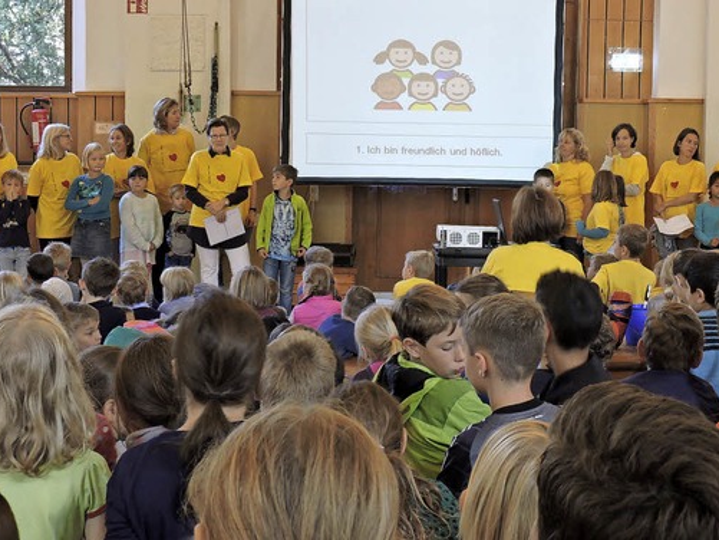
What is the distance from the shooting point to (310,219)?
10180mm

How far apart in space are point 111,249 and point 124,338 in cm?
518

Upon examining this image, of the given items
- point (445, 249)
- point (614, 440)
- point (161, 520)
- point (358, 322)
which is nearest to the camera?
point (614, 440)

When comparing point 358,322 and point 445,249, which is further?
point 445,249

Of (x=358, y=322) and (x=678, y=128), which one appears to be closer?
(x=358, y=322)

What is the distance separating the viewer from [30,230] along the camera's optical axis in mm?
10470

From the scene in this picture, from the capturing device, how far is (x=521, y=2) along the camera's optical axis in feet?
33.9

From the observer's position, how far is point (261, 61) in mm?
10555

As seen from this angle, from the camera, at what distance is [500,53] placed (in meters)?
10.4

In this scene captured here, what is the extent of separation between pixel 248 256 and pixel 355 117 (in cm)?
152

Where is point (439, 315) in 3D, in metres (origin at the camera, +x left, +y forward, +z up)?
(-0.23, 3.58, -0.13)

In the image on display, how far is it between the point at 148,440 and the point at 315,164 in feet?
26.0

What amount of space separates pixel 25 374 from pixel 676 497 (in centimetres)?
164

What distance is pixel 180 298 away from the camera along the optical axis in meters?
6.03

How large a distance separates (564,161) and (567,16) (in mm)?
1651

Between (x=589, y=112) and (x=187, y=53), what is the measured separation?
3.44 m

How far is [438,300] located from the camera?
3.62m

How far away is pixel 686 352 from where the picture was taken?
141 inches

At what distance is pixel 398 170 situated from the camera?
10.4 m

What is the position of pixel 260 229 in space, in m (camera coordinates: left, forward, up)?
(0.76, 9.39, 0.31)

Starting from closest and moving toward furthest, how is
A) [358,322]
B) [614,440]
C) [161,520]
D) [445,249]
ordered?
[614,440]
[161,520]
[358,322]
[445,249]

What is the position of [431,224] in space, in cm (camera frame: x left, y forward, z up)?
(-63, 1084, 40)

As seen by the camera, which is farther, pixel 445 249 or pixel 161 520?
pixel 445 249
